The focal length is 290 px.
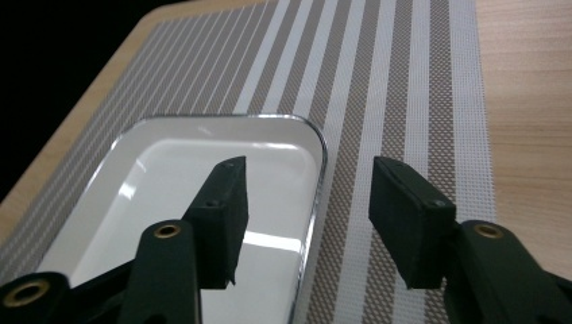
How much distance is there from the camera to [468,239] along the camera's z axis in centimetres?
6.5

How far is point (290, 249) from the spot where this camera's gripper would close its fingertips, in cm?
4.4

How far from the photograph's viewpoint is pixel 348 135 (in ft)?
0.536

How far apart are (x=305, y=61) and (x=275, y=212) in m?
0.114

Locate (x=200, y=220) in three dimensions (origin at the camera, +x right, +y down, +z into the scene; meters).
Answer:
(-0.021, 0.014, 0.072)

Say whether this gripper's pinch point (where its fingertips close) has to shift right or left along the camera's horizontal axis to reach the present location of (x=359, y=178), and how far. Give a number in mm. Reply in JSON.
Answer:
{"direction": "right", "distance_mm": 29}

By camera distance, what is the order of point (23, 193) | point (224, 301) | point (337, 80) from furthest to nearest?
point (23, 193) > point (337, 80) > point (224, 301)

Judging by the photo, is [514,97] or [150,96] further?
[150,96]

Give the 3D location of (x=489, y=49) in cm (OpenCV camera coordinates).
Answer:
(11.5, -6.4, 16.3)

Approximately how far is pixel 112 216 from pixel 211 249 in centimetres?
15.0

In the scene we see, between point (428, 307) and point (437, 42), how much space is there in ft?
0.492

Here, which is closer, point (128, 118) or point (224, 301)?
point (224, 301)

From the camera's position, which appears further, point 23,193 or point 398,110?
point 23,193

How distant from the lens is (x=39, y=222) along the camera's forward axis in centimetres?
21.6

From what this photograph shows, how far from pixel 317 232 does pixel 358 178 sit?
0.034 metres

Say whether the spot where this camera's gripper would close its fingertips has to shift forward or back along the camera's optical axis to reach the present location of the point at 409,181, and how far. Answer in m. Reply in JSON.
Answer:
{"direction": "back", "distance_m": 0.031}

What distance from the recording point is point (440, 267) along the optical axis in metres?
0.073

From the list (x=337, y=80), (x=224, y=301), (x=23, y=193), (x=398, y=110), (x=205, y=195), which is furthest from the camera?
(x=23, y=193)

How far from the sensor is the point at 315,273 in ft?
0.431

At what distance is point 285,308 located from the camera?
128mm

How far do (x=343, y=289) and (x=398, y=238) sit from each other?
0.176ft

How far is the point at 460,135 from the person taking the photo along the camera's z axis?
0.467 ft

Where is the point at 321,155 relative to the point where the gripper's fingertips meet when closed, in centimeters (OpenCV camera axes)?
(1.1, -1.2, 4.5)

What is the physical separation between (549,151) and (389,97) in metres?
0.076

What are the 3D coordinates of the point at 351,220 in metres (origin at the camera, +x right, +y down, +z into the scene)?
(0.031, 0.027, 0.138)

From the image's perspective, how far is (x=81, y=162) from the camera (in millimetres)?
236

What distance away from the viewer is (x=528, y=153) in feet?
0.421
